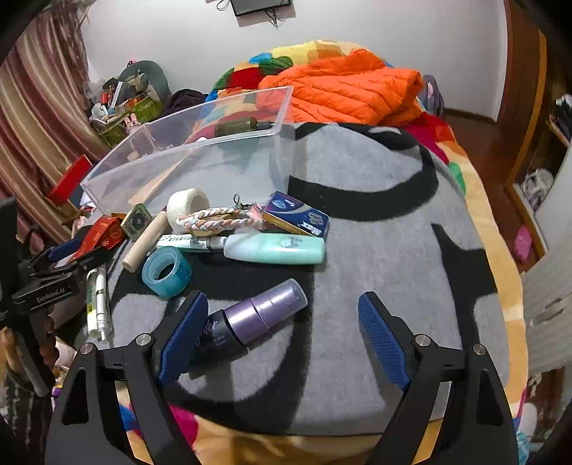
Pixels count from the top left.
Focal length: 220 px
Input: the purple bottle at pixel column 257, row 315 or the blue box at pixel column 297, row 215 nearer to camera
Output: The purple bottle.
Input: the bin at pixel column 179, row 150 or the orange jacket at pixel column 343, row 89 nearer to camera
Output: The bin.
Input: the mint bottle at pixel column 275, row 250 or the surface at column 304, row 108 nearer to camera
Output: The mint bottle at pixel column 275, row 250.
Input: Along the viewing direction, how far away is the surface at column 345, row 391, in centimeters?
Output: Around 9.5 cm.
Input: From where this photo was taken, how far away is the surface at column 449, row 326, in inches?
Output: Around 4.0 in.
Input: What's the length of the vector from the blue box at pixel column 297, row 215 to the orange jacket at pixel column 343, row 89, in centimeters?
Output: Around 43.7 cm.
